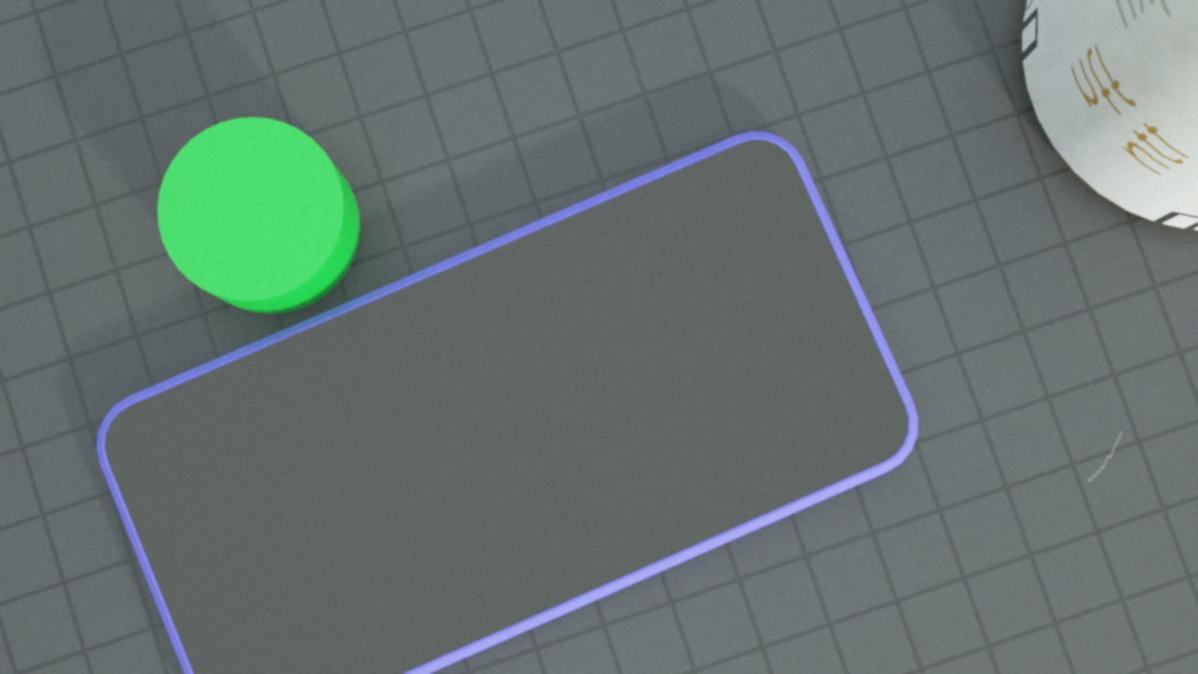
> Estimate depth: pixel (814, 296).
322 mm.
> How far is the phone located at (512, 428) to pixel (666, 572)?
42 mm.
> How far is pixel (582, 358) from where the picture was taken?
320 mm.
